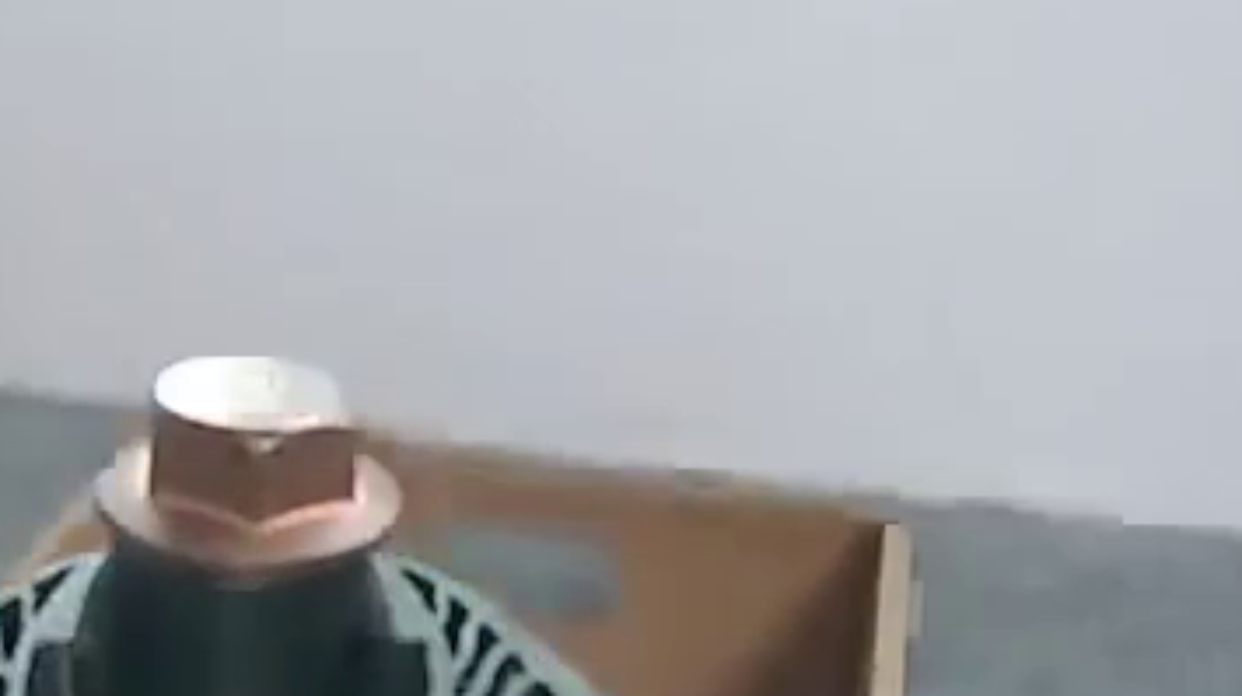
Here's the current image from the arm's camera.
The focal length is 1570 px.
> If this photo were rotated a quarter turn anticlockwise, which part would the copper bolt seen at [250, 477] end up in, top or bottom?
Bottom.
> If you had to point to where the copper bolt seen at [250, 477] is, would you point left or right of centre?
Left.
